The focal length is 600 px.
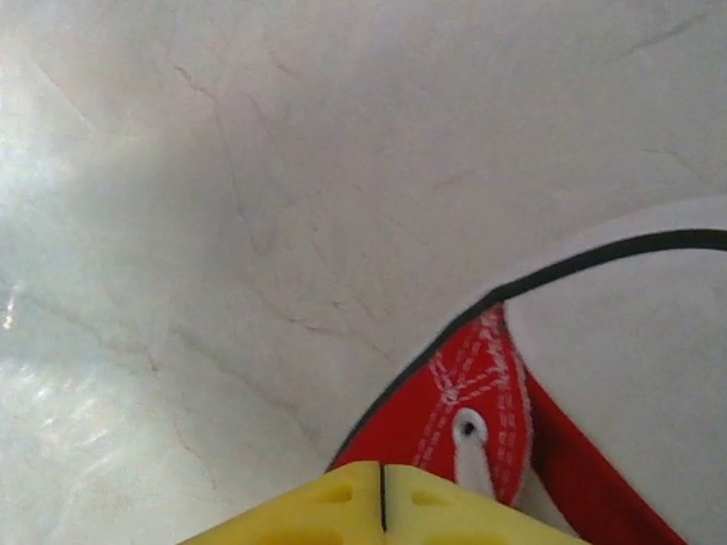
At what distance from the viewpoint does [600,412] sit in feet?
0.330

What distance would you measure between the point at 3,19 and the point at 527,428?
33.2cm

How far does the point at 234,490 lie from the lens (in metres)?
0.203

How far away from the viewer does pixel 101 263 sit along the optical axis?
25.1cm

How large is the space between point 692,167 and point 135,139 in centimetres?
20.1

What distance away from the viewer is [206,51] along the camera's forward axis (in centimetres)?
22.0

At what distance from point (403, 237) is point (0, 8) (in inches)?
10.78

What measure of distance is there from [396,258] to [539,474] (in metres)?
0.078

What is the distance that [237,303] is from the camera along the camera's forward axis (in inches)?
8.11

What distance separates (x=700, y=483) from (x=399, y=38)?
0.449ft

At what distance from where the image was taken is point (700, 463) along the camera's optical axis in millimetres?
91

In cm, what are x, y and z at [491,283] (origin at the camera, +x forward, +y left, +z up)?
(15.5, -3.3, -0.3)

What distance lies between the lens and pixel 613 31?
0.461 feet

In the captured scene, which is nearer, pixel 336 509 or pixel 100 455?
pixel 336 509

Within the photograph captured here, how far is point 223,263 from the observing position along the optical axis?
8.29 inches

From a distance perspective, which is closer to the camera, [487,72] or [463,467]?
[463,467]

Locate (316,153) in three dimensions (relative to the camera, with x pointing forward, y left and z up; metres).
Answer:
(0.189, 0.015, 0.037)

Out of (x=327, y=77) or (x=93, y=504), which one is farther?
(x=93, y=504)

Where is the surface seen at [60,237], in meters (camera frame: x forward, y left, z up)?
(0.270, 0.136, 0.016)

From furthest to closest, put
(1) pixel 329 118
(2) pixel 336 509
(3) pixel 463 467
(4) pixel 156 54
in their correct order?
(4) pixel 156 54 > (1) pixel 329 118 > (3) pixel 463 467 > (2) pixel 336 509

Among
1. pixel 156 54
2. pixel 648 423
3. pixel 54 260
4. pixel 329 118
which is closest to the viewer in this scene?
pixel 648 423

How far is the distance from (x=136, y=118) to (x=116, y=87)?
2.1cm

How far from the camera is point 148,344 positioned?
0.232 meters
